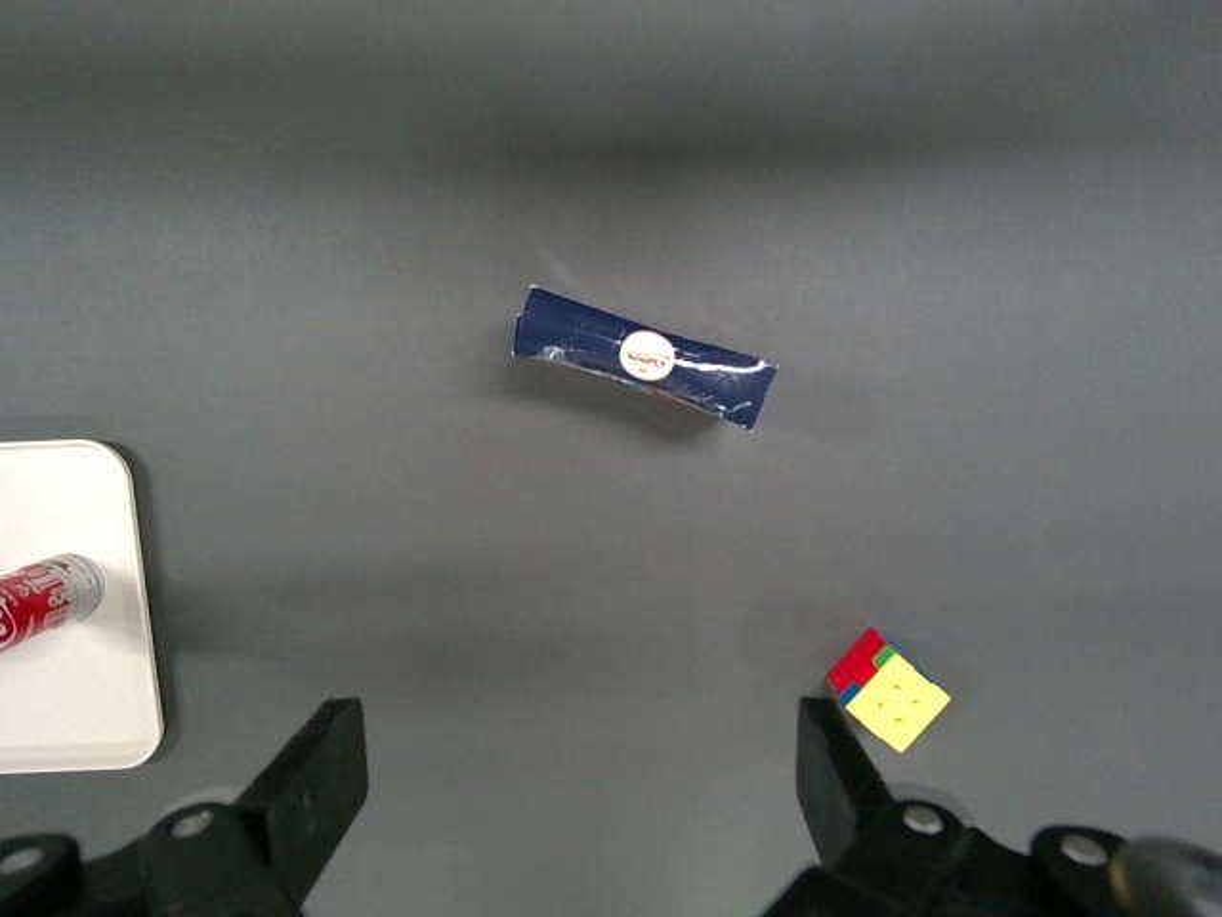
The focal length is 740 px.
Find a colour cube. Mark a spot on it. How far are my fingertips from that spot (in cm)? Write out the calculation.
Where the fingertips would meet: pixel (573, 712), depth ≈ 15.5 cm
Colour cube: pixel (875, 682), depth ≈ 54.8 cm
Forward = object depth - fingertip depth = 54.8 - 15.5 = 39.3 cm
Right of the fingertips ≈ 20.1 cm
Down from the fingertips ≈ 11.4 cm
Distance = √(forward² + right² + down²) = √(39.3² + 20.1² + 11.4²) = 45.6 cm
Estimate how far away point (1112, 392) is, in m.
0.57
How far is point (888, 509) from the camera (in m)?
0.58
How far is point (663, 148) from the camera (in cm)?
54.0
